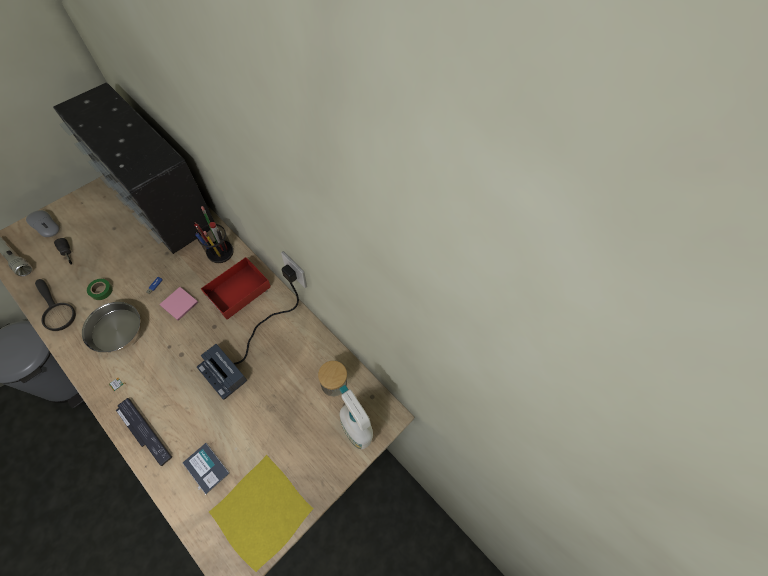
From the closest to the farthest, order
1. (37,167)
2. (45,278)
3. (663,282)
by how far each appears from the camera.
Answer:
1. (663,282)
2. (45,278)
3. (37,167)

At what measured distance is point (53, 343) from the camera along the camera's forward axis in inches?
46.68

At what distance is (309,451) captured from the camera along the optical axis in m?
1.102

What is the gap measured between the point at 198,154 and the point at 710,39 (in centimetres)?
113.0

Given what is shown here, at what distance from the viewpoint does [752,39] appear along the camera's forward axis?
20.7 cm

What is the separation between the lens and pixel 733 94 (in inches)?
8.87

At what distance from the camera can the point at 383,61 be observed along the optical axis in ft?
1.315

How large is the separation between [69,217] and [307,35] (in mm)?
1303

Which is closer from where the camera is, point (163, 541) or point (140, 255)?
point (140, 255)

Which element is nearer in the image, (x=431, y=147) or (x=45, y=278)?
(x=431, y=147)

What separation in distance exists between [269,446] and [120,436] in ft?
1.237

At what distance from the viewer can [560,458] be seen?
0.658m

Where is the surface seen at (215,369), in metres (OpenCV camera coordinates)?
(-0.445, 0.215, 1.131)

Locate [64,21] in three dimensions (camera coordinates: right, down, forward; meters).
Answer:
(-0.904, -0.754, 1.211)

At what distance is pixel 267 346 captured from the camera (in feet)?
4.011

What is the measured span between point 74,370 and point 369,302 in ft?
2.895

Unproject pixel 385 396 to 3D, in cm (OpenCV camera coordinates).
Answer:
(0.4, 29.9, 118.0)

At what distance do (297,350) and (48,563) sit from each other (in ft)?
4.698

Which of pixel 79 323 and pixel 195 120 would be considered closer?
pixel 195 120

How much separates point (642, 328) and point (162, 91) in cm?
108.7

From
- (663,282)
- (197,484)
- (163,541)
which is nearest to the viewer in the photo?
(663,282)

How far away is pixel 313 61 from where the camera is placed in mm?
483

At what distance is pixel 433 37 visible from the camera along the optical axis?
13.48 inches
